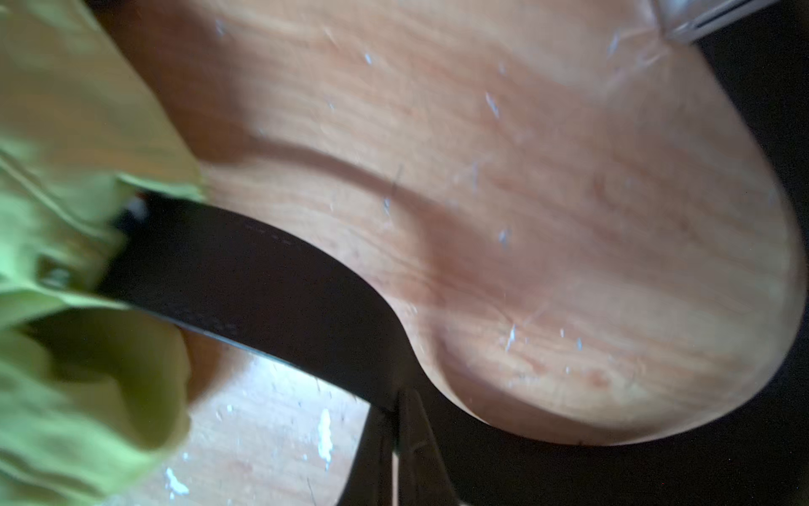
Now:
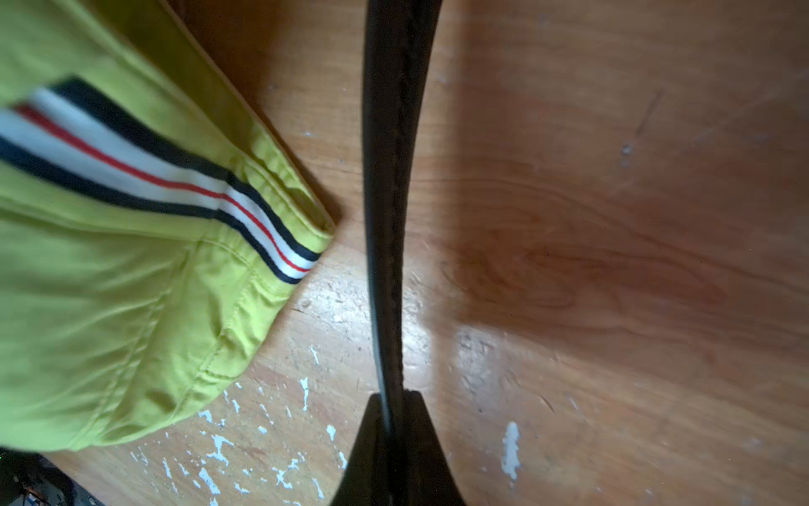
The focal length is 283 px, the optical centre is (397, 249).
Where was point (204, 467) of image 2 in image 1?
out of view
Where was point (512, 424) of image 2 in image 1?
[328, 412]
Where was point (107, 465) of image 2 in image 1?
out of view
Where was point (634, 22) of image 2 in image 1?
[391, 121]
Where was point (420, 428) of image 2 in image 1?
on the gripper
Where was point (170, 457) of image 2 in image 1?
out of view
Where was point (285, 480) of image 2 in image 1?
out of view
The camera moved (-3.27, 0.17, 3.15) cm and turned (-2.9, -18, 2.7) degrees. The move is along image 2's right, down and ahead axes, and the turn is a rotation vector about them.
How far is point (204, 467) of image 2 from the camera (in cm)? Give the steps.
In image 1: out of view, so can't triangulate
Depth by eye ~ 21.3 cm
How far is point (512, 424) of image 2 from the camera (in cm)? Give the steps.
In image 1: (328, 412)
Lens distortion: small, but non-square pixels can throw off triangulation
Depth by eye ~ 11.7 cm
